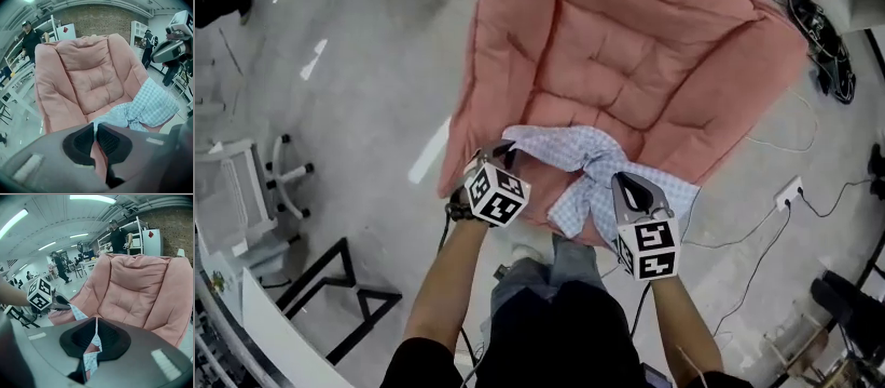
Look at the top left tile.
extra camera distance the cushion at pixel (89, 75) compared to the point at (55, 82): 146 millimeters.
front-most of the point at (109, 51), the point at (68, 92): The point at (68, 92).
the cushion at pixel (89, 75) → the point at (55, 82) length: 216 millimeters.
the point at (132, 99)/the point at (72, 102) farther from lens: The point at (132, 99).
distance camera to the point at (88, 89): 371 millimeters.
